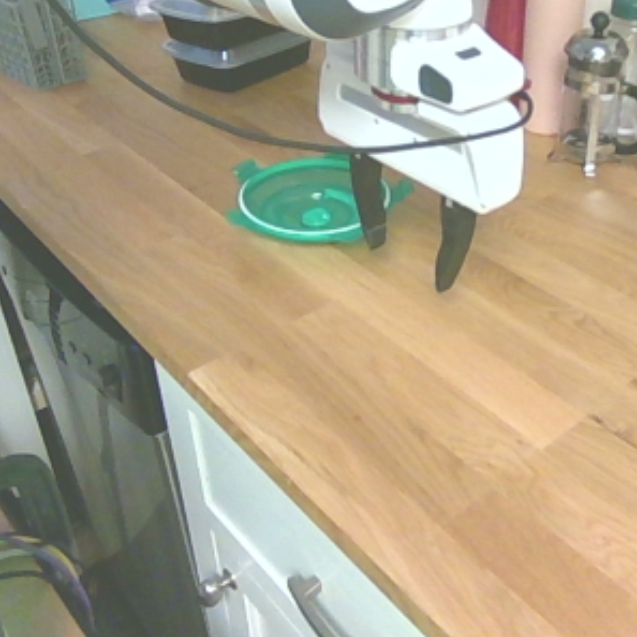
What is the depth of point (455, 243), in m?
0.661
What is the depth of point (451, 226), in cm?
64.8
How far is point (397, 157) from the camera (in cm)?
65.5
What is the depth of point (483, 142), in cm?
57.4
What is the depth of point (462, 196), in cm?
61.5
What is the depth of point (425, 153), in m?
0.629
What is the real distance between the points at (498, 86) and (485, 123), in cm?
2.6
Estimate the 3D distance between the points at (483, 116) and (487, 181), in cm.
4.5
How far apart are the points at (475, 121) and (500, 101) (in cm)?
3.3
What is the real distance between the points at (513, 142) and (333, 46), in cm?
19.3
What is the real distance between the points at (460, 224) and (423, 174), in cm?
4.8
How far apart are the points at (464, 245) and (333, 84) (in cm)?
17.0
